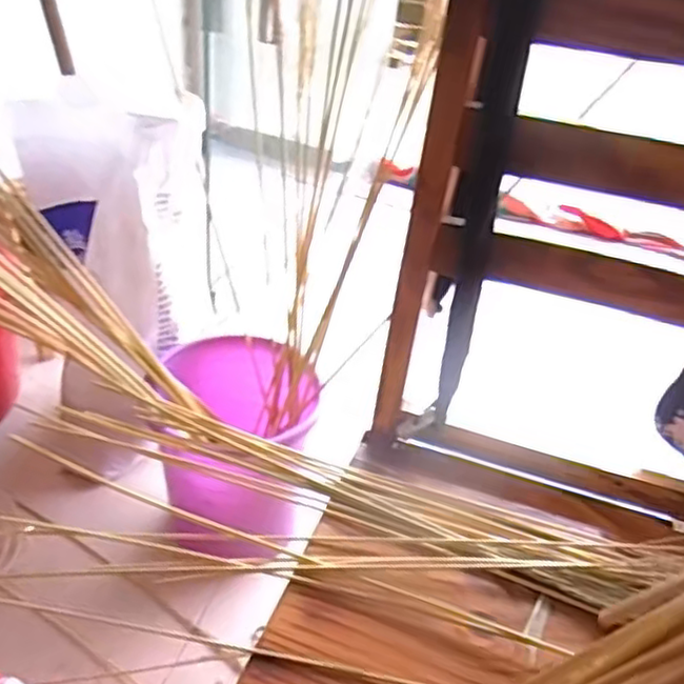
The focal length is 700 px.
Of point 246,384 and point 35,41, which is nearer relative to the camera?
point 246,384

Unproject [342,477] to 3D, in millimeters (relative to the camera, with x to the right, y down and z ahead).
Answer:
(1, 135, 706)

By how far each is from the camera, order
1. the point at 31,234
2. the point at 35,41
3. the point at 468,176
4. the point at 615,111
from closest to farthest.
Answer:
the point at 468,176 < the point at 615,111 < the point at 31,234 < the point at 35,41

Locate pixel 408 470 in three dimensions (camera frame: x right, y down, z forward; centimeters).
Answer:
(7.1, 13.7, 74.6)

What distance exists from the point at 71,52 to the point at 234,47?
1.067ft

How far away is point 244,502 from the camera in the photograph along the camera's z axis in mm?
1018

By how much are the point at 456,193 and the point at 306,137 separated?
0.49 metres

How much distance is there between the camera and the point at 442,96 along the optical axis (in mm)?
556

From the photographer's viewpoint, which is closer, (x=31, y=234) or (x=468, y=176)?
(x=468, y=176)

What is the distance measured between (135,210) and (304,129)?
271mm

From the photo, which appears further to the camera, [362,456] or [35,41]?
[35,41]

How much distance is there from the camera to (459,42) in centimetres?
53.3

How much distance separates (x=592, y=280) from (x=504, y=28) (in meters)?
0.23

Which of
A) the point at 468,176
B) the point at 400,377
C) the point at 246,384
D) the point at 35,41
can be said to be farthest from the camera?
the point at 35,41

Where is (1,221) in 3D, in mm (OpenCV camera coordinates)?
(-450, -159, 930)

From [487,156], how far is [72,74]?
3.626 ft

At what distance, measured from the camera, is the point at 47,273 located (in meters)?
0.94

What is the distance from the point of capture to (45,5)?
1363 millimetres

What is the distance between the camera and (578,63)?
2.657 feet

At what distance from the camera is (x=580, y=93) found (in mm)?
809

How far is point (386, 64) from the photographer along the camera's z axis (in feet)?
3.55

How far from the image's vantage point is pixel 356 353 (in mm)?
1032

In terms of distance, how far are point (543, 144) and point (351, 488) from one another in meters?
0.36
